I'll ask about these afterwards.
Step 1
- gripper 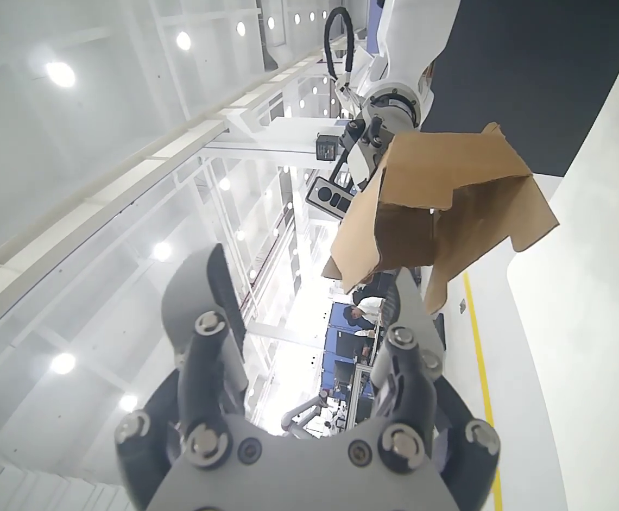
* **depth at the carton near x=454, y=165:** 15 centimeters
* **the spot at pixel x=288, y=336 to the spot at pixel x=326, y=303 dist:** 170 centimeters
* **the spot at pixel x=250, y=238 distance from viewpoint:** 922 centimeters
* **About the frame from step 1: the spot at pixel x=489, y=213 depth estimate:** 16 centimeters
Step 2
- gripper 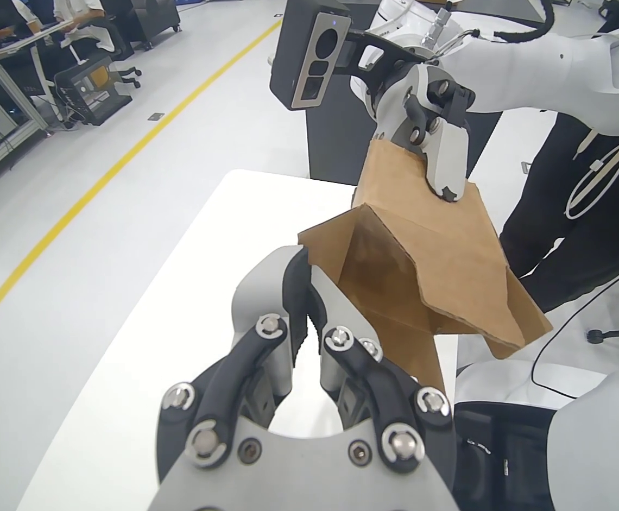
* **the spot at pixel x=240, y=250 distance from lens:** 57 centimeters
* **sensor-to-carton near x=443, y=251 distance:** 12 centimeters
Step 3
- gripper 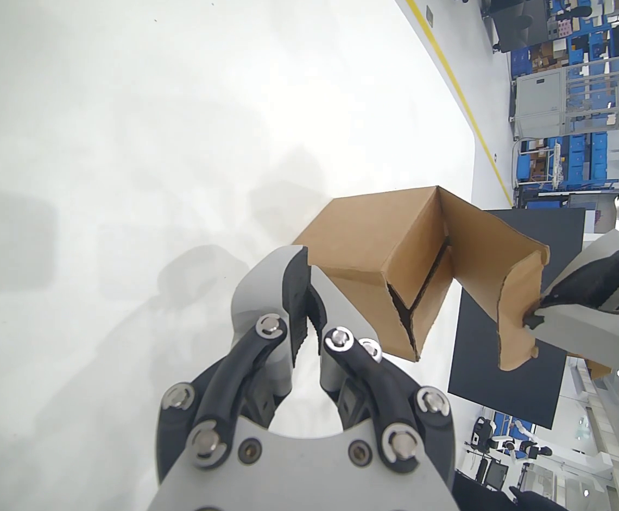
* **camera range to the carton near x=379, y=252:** 13 centimeters
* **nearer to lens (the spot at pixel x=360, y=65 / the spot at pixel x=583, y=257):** the spot at pixel x=583, y=257
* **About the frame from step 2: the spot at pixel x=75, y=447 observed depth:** 36 centimeters
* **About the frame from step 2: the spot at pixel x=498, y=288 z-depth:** 12 centimeters
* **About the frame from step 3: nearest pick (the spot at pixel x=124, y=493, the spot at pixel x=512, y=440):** the spot at pixel x=124, y=493
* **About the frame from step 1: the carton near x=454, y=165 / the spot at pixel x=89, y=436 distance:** 870 centimeters
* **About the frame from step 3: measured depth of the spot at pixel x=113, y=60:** 10 centimeters
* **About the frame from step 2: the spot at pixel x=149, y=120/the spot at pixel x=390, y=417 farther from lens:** the spot at pixel x=149, y=120
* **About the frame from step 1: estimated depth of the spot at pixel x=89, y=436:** 547 centimeters
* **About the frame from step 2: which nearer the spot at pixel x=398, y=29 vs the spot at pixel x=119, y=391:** the spot at pixel x=398, y=29
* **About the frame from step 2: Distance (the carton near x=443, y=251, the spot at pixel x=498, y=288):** 3 centimeters
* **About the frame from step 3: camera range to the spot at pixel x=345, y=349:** 8 centimeters
